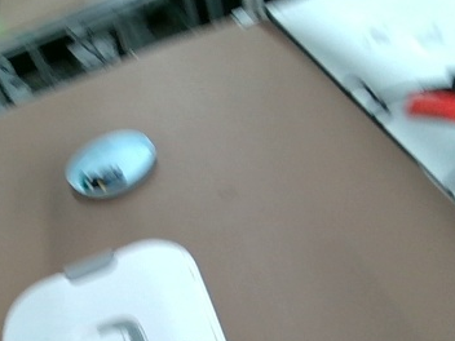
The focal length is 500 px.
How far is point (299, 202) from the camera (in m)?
0.807
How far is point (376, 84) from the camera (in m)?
0.970
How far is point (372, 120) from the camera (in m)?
0.900
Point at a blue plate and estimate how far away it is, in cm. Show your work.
Location: (110, 165)
Edges: (74, 190), (150, 139)
Span in the image = sqrt((150 - 74)^2 + (190 - 139)^2) = 92 px
True span: about 19.2 cm
Depth = focal length * true span / span in the image = 500 * 19.2 / 92 = 104.3 cm
